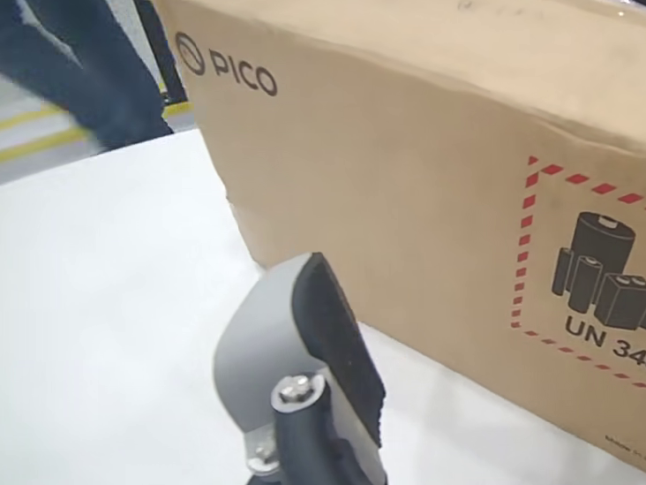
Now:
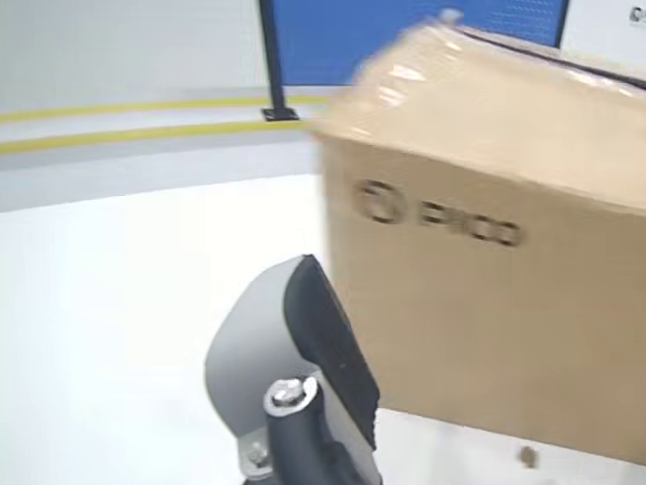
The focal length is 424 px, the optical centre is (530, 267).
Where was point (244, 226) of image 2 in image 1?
[193, 173]
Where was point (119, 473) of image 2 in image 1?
[149, 378]
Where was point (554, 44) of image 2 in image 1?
out of view
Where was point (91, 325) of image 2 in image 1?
[75, 276]
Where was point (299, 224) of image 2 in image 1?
hidden
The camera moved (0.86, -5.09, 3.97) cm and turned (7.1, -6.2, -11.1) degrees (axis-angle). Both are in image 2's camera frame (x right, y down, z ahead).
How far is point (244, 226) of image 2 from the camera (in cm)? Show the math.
Same point in image 1: (193, 173)
Lens distortion: too large to triangulate
Depth by eye ≈ 34.5 cm
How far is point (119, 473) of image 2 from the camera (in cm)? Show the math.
Same point in image 1: (149, 378)
Lens distortion: too large to triangulate
Depth by eye ≈ 18.9 cm
